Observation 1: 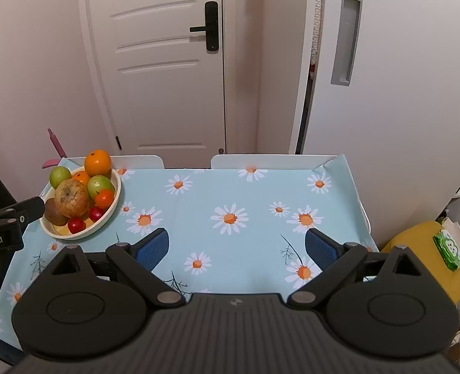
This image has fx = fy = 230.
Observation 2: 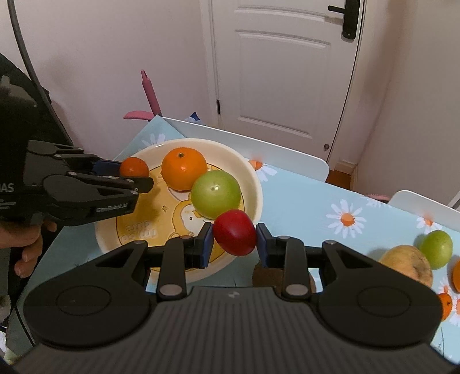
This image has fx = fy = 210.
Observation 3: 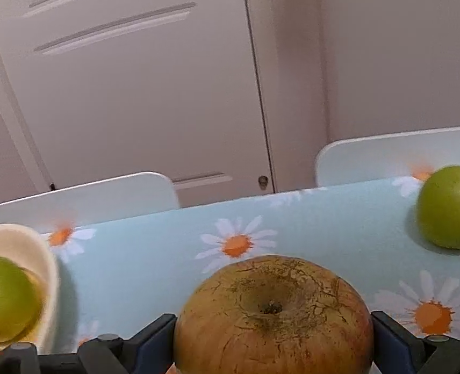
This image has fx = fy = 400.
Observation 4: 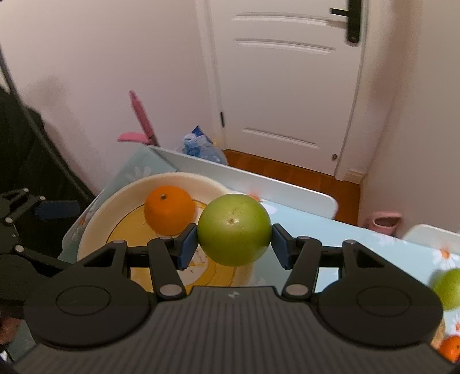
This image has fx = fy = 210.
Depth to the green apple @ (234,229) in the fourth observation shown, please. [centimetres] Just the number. 12
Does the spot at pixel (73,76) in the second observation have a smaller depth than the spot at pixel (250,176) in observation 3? yes
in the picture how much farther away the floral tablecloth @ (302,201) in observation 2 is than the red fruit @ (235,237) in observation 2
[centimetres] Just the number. 13
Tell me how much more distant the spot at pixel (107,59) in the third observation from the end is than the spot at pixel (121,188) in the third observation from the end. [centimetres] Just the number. 42
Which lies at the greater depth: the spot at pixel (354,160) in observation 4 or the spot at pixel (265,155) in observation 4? spot at pixel (265,155) in observation 4
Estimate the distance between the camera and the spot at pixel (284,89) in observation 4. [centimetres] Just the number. 100
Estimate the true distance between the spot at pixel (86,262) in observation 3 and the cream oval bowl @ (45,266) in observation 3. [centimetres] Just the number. 4
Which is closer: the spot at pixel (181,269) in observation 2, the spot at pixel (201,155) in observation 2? spot at pixel (181,269) in observation 2
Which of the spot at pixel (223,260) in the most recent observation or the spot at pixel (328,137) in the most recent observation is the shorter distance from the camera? spot at pixel (223,260) in the most recent observation
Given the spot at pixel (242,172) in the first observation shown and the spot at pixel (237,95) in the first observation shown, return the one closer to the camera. spot at pixel (242,172) in the first observation shown
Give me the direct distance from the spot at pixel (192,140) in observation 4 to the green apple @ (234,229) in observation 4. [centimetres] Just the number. 75
